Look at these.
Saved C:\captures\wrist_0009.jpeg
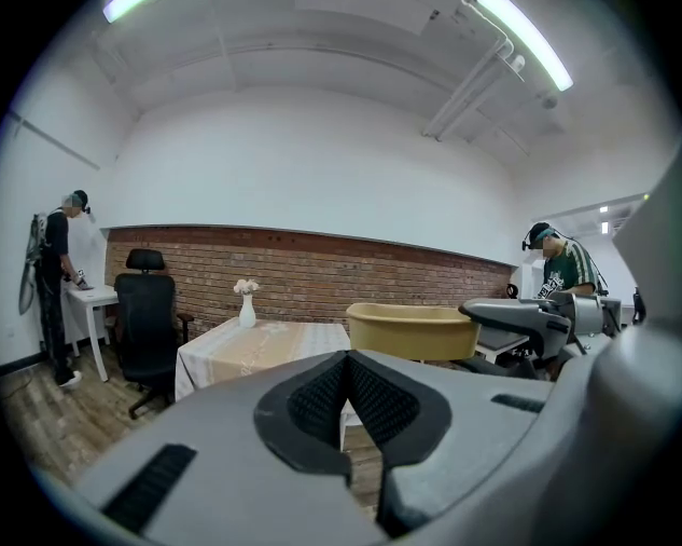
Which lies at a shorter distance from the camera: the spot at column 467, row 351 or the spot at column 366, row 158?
the spot at column 467, row 351
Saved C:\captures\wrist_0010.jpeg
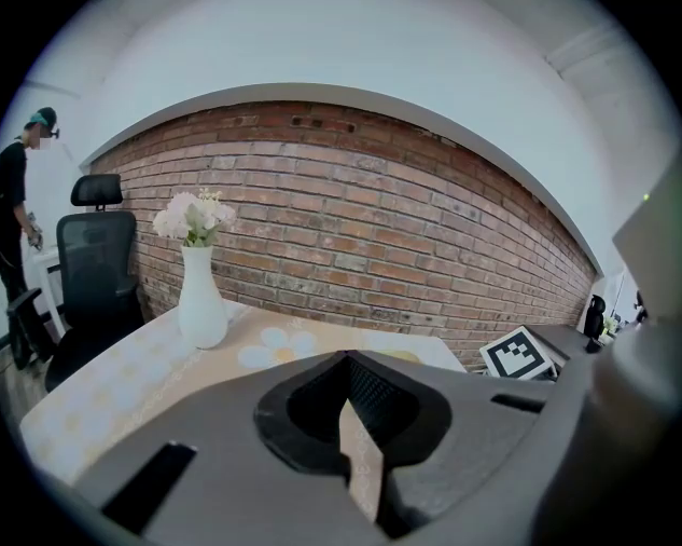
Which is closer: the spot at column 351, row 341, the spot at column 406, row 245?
the spot at column 351, row 341
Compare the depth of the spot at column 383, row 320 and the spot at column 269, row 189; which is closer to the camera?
the spot at column 269, row 189
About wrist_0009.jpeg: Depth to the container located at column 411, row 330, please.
~5.8in
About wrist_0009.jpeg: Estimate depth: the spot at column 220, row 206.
~42.6in
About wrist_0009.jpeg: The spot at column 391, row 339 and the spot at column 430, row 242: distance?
~59.4in
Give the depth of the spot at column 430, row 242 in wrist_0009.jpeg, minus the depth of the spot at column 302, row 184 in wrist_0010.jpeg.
34.7in
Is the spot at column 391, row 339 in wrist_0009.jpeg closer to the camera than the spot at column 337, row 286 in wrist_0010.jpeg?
yep
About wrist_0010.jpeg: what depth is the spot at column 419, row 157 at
~19.1in
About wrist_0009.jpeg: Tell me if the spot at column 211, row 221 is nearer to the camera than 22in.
nope
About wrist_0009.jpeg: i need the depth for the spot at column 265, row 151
~44.7in
